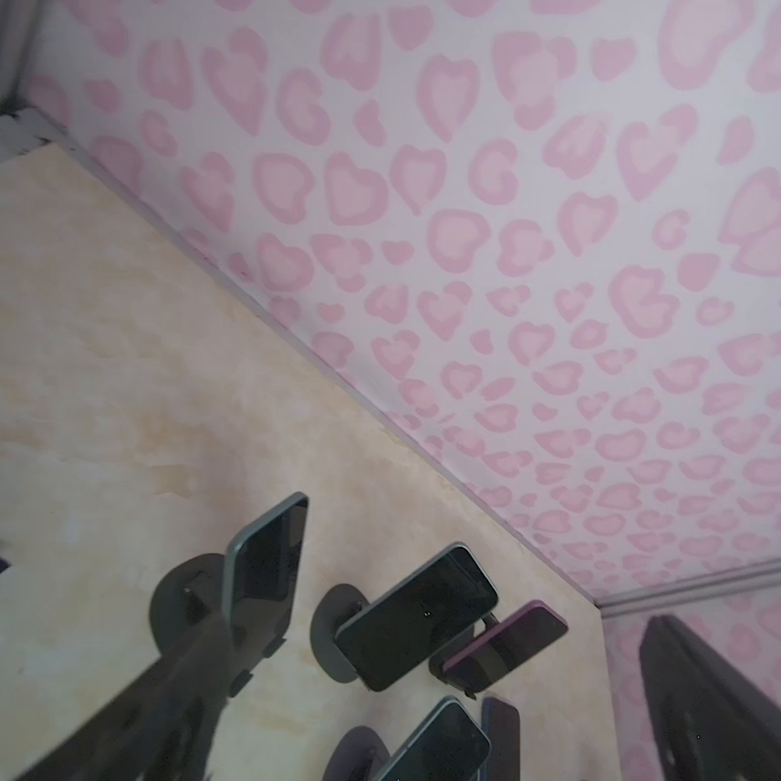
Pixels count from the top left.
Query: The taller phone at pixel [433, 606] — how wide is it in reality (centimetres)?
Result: around 7.2 centimetres
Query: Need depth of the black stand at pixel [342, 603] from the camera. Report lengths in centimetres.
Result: around 47.0 centimetres
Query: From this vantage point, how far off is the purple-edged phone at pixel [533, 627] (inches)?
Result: around 19.4 inches
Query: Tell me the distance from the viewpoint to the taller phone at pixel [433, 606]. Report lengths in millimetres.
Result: around 402 millimetres
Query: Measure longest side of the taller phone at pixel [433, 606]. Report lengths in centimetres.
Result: around 14.5 centimetres
